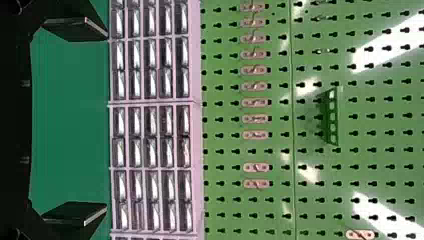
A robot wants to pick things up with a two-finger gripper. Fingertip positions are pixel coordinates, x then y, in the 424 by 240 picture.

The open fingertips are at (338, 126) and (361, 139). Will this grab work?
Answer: No

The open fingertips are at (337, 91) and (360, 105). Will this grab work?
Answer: No

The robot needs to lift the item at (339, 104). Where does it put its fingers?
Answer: [[323, 109], [347, 109]]

